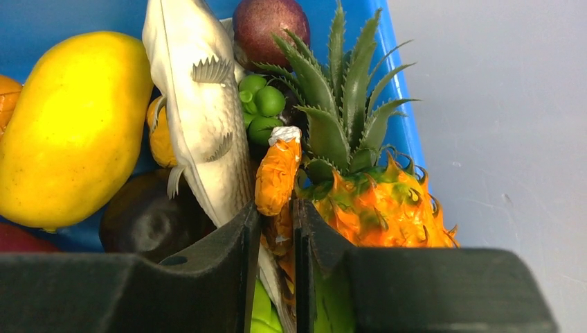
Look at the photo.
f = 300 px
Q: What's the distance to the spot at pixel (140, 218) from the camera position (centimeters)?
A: 16.5 cm
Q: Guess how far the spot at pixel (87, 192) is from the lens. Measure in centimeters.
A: 16.0 cm
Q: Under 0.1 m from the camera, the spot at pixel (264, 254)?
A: No
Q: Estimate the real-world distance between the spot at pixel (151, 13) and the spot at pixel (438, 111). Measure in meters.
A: 0.241 m
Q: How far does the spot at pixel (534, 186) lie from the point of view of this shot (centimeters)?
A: 22.8 cm
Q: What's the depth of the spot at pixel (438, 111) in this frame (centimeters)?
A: 27.3 cm
